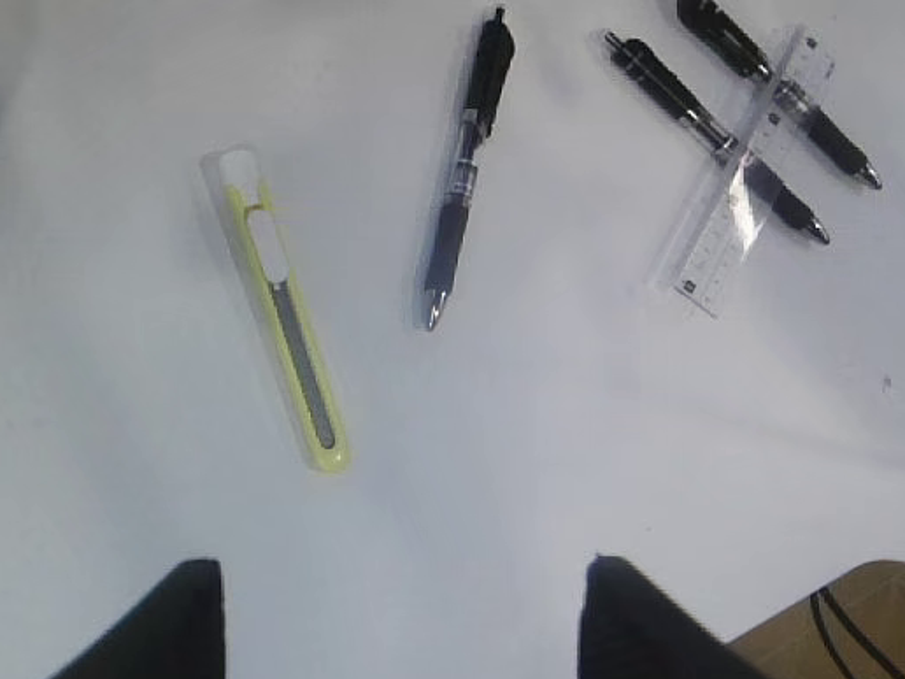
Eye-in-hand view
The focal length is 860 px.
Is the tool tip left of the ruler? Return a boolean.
True
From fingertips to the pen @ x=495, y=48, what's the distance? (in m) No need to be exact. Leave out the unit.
0.31
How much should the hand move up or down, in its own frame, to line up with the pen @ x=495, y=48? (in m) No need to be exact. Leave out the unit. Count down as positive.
-0.08
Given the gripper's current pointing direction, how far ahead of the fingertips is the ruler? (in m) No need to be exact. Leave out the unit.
0.31
